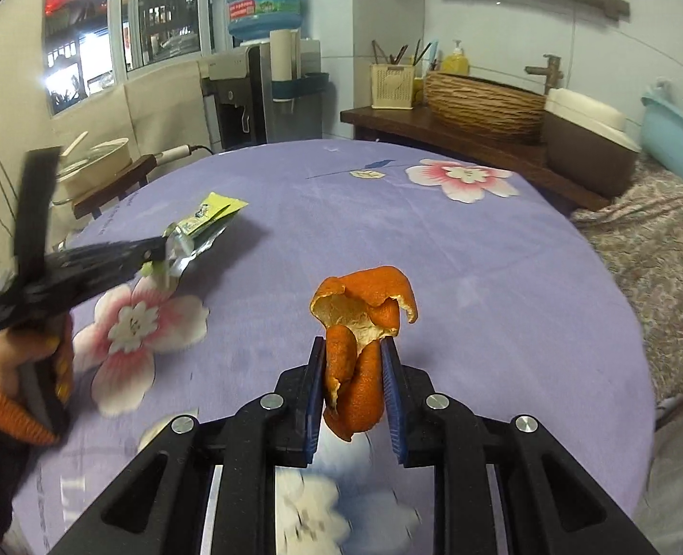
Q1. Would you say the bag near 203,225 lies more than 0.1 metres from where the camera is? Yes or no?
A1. Yes

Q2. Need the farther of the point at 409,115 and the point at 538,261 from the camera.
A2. The point at 409,115

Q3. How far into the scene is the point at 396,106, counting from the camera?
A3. 0.835 metres

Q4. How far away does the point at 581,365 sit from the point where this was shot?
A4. 0.168 metres

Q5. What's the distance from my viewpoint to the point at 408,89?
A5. 0.794 metres

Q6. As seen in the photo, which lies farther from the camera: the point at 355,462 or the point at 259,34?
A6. The point at 259,34

